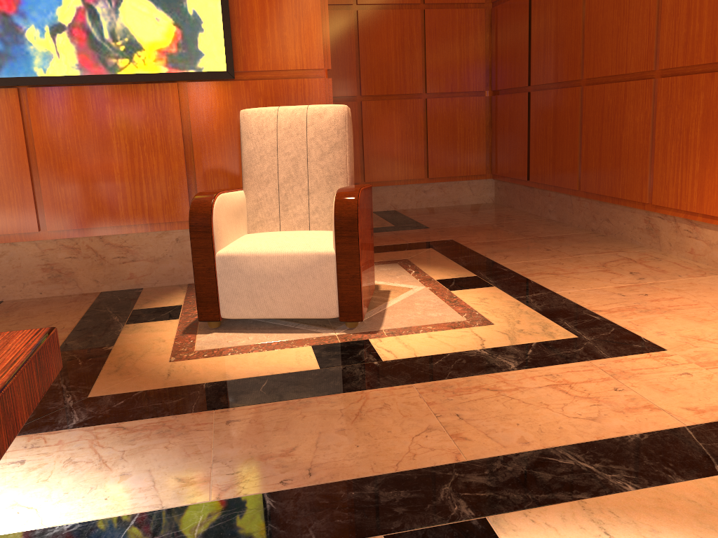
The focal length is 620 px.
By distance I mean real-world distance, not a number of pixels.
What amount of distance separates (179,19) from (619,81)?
2.76m

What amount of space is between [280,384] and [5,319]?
1.72 m

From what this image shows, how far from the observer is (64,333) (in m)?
2.80

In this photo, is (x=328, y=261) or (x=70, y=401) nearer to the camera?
(x=70, y=401)

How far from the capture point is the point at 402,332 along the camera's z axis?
2.62 m

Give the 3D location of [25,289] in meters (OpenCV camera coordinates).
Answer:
(-1.83, 0.25, 3.41)

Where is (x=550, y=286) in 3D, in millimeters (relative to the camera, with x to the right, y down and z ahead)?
(980, 219, 3187)

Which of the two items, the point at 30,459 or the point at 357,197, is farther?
the point at 357,197

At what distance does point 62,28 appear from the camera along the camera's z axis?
3.12 metres

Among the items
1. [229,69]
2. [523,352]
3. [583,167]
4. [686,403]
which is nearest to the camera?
[686,403]

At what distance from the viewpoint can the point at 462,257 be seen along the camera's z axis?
3.93m

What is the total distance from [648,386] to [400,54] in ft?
14.3

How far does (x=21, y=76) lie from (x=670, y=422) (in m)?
3.21

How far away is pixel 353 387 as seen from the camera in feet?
6.91

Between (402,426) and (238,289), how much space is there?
1.13 metres

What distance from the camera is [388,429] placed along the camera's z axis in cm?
181

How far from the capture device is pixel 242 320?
287cm

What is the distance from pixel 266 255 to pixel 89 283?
139 cm

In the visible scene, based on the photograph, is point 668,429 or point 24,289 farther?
point 24,289

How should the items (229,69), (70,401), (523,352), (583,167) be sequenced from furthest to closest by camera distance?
(583,167) → (229,69) → (523,352) → (70,401)

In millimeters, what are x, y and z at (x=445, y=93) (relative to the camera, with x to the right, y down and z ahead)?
(823, -1433, 5906)

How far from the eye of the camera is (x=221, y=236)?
270 cm

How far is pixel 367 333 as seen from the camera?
8.62 ft
